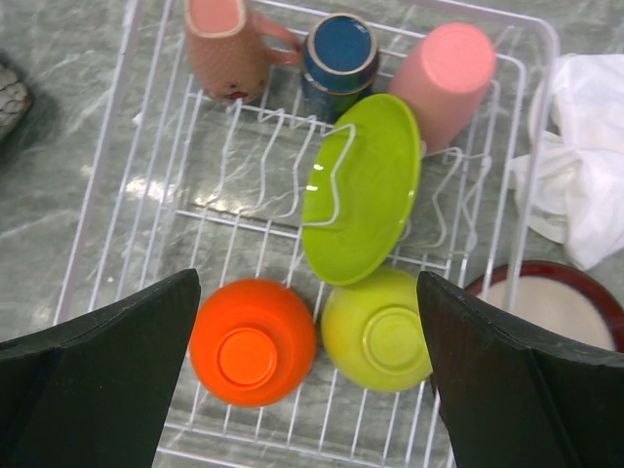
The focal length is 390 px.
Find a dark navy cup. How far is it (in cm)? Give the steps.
Location: (341, 53)
Endpoints: (302, 67), (377, 67)
Span in pixels = 377 - 302 = 75 px
Actual span ~ 5.8 cm
Depth = focal length * actual span / span in pixels = 390 * 5.8 / 75 = 30.2 cm
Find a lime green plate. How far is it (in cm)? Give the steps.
Location: (375, 175)
Endpoints: (330, 283), (392, 95)
Span in pixels = sqrt((392 - 330)**2 + (283 - 95)**2) = 198 px
Actual span ~ 14.7 cm
Depth = focal length * actual span / span in pixels = 390 * 14.7 / 198 = 29.0 cm
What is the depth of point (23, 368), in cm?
6.3
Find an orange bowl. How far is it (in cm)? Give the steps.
Location: (254, 333)
Endpoints: (253, 279), (253, 406)
Span in pixels = 406 - 279 = 127 px
Actual span ~ 10.3 cm
Depth = focal length * actual span / span in pixels = 390 * 10.3 / 127 = 31.6 cm
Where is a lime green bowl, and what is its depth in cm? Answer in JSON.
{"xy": [371, 329], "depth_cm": 29.8}
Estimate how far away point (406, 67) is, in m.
0.283
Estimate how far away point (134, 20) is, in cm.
38.3
